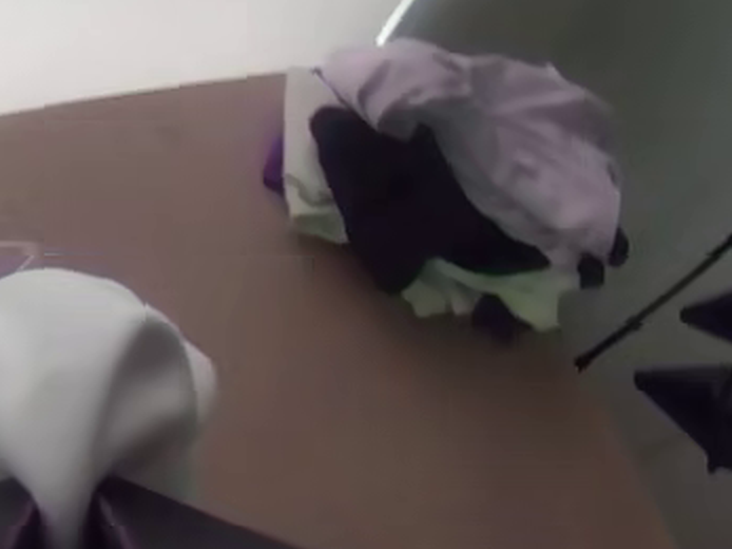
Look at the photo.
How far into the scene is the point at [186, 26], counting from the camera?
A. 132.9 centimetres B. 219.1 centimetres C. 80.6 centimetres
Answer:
C. 80.6 centimetres
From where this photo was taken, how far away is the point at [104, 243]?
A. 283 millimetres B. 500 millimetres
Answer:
B. 500 millimetres
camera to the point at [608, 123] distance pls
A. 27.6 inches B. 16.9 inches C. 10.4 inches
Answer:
A. 27.6 inches
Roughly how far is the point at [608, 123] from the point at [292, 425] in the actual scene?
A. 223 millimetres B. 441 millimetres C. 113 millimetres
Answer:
B. 441 millimetres
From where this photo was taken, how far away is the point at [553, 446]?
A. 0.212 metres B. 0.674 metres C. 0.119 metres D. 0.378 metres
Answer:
B. 0.674 metres
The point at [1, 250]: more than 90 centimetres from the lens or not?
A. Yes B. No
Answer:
B. No
